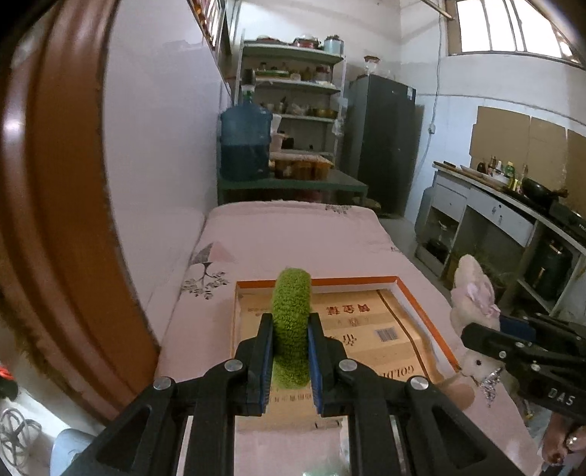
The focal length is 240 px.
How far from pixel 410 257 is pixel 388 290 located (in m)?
1.475

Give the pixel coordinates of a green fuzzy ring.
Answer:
(290, 329)

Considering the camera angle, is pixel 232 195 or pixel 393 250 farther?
pixel 232 195

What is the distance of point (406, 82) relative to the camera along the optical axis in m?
2.083

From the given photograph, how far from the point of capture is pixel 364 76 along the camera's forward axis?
1820mm

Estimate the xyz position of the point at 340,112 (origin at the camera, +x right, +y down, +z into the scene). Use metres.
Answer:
(0.469, -1.252, 2.052)

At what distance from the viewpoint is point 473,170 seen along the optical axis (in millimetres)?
1069

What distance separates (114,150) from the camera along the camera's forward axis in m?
0.170

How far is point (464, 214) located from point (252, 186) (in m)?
1.275

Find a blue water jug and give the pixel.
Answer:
(245, 140)

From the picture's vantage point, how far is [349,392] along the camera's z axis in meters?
0.062

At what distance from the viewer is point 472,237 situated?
124.0 cm

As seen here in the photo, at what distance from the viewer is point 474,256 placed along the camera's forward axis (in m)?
1.215

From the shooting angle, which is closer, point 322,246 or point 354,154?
point 322,246

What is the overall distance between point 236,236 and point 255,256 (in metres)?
0.109

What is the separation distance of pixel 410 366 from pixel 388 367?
0.038 m

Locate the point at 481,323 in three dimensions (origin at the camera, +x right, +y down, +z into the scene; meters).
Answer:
(0.136, 0.057, 0.118)

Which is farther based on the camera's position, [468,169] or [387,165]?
[387,165]

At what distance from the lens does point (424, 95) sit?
1.893 metres
